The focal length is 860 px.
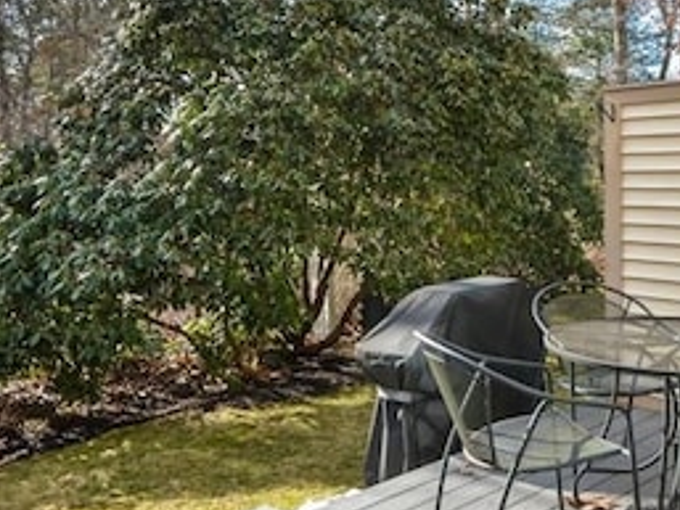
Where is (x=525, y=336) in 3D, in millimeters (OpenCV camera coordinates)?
(950, 410, 4323)

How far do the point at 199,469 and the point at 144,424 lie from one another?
1035 millimetres

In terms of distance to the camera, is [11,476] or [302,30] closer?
[11,476]

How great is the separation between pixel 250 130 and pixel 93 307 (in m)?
1.41

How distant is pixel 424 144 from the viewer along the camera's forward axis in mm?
6057

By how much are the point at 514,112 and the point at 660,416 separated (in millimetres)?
2806

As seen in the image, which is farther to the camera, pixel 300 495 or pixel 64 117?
pixel 64 117

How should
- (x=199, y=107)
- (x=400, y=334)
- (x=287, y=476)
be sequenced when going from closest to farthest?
(x=400, y=334)
(x=287, y=476)
(x=199, y=107)

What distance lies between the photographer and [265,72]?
574 centimetres

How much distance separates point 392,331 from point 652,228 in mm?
1557

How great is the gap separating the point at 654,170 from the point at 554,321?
1000 millimetres

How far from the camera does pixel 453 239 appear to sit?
6.26 meters

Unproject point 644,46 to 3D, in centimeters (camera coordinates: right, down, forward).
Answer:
(527, -361, 1402)

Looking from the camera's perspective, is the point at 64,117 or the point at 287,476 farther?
the point at 64,117

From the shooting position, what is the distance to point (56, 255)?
5.49 meters

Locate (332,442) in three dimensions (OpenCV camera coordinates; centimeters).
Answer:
(-2, 109, 529)

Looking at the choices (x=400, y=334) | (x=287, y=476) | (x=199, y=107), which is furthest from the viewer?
(x=199, y=107)

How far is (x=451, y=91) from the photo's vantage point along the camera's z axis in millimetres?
6104

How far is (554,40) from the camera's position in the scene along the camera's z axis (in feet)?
42.5

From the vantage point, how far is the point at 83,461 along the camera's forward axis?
16.8 ft

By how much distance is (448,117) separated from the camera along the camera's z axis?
242 inches

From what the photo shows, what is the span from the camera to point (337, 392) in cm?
645

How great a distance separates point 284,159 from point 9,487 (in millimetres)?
2338
